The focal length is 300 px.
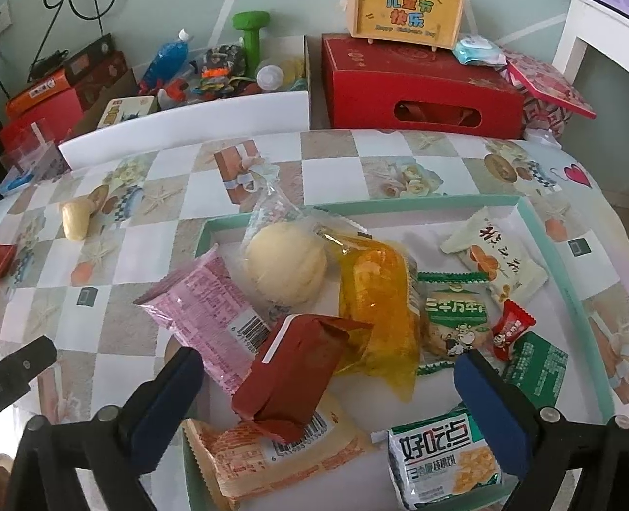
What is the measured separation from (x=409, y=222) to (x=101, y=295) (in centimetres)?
28.8

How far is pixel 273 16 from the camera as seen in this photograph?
0.473 meters

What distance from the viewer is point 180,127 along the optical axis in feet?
1.153

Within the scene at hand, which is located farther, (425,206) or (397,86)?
(397,86)

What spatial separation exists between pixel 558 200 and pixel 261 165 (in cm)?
34.2

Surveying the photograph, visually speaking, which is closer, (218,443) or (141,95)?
(218,443)

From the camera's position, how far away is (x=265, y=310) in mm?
187

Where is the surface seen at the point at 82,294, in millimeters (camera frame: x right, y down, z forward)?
(-224, 36, 227)

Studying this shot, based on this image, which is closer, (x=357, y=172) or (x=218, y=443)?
(x=218, y=443)

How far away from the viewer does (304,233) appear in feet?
0.659

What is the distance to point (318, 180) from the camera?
0.295 m

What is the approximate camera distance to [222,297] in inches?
6.62

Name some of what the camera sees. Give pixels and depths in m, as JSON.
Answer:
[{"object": "teal tray", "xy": [568, 297], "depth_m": 0.186}]

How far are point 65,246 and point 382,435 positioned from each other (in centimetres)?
35.9

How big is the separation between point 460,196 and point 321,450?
227mm

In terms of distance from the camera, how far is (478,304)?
0.186 meters

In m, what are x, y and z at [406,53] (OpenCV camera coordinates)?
(0.158, -0.358, 0.431)

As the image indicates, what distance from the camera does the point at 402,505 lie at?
125 mm
